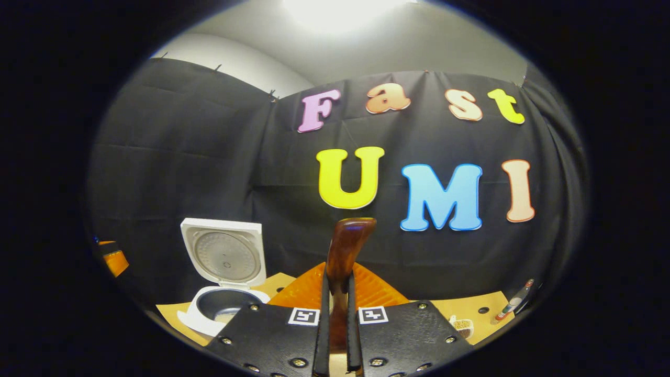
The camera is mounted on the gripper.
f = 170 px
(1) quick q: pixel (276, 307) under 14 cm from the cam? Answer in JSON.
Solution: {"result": true}
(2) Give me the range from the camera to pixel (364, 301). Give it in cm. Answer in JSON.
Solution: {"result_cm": 7.7}
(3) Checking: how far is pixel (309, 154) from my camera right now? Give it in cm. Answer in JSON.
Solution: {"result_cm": 85.8}
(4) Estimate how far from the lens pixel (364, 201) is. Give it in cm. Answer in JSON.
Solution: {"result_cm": 69.8}
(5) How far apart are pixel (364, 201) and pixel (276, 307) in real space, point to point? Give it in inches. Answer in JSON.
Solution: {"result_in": 25.7}
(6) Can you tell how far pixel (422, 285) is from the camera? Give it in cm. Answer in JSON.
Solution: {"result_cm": 53.4}
